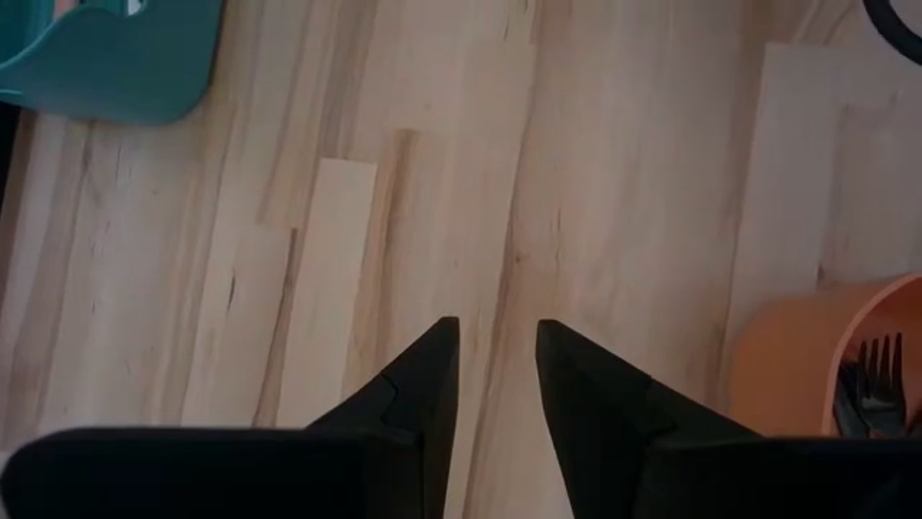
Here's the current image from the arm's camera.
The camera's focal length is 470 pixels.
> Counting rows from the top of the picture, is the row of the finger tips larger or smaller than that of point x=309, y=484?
The row number is smaller for the finger tips.
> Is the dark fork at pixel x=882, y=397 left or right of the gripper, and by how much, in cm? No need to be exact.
I'd say 22 centimetres to the right.
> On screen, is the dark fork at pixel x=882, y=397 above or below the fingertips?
In the shot, the dark fork at pixel x=882, y=397 is below the fingertips.
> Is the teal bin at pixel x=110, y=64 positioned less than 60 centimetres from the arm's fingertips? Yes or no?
yes
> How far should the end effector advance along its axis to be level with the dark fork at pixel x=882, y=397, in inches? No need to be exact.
About 5 inches, forward only.
